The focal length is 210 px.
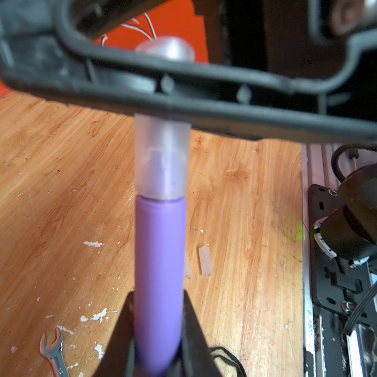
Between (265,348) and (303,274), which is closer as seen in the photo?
(265,348)

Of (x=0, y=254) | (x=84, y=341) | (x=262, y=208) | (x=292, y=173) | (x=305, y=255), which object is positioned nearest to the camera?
(x=84, y=341)

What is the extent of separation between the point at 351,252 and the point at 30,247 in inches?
17.58

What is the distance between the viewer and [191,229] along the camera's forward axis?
1.123 ft

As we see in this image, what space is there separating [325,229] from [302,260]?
54 millimetres

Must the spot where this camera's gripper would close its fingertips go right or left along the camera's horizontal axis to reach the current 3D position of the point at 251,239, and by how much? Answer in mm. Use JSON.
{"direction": "right", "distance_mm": 110}

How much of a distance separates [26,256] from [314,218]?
0.450m

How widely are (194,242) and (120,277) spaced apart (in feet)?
0.388

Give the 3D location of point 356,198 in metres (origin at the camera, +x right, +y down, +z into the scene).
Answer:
(0.187, 0.009, 0.277)

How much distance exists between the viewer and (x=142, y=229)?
0.055 meters

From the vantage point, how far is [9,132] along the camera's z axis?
0.396 m

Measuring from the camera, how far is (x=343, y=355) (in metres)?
0.288

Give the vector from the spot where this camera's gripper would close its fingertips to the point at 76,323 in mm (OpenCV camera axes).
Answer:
(-120, 107, 151)

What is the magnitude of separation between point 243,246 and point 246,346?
0.387ft

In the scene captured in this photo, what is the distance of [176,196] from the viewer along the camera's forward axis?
5.4 centimetres

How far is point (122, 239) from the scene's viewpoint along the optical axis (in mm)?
314

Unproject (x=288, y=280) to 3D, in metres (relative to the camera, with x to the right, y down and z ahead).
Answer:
(0.134, 0.118, 0.324)

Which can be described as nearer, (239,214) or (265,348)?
(265,348)

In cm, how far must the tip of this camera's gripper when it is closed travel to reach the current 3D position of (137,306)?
3.6

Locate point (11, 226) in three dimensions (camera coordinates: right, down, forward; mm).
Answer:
(-278, 56, 292)

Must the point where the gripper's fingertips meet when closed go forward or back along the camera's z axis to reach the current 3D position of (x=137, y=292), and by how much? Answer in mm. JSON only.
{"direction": "back", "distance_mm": 34}

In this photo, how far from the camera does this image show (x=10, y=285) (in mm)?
250

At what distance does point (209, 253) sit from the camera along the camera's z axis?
1.049 ft

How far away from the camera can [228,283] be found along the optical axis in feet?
1.003

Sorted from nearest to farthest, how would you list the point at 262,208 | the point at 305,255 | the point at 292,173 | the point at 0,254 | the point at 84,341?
the point at 84,341, the point at 0,254, the point at 305,255, the point at 262,208, the point at 292,173

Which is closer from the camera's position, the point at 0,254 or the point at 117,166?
the point at 0,254

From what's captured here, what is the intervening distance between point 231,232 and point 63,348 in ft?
0.865
